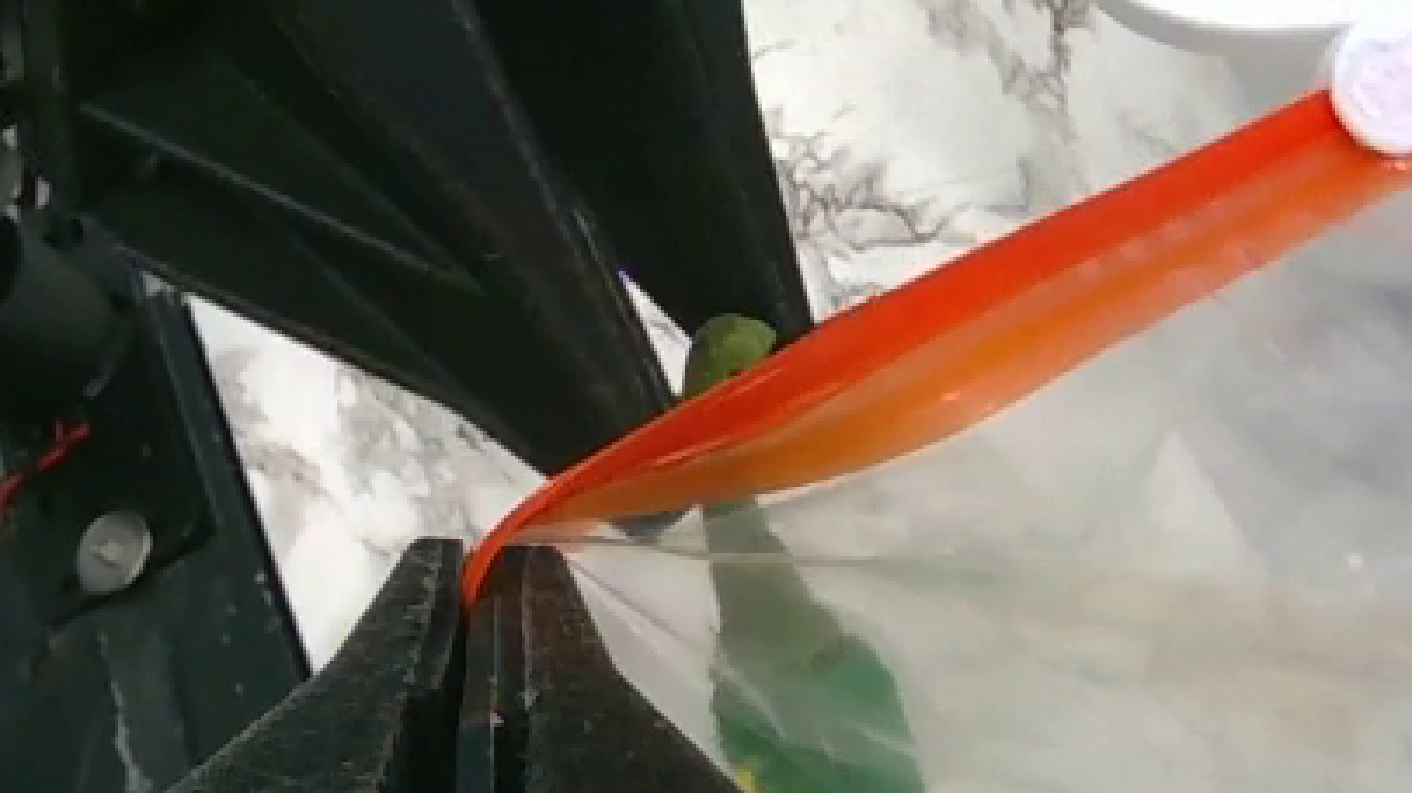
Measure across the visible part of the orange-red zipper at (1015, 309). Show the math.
Physical span ≈ 1.3 cm
Edges: (985, 245), (1049, 380)
Apparent span = √((1049 - 985)² + (380 - 245)²) = 149 px
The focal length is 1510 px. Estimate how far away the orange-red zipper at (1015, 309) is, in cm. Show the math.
Distance = focal length × physical span / apparent span = 1510 × 1.3 / 149 = 13.2 cm
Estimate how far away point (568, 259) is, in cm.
14.9
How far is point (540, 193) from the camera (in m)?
0.145
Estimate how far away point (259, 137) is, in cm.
15.7
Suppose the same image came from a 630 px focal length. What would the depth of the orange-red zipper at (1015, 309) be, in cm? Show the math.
Distance = focal length × physical span / apparent span = 630 × 1.3 / 149 = 5.5 cm
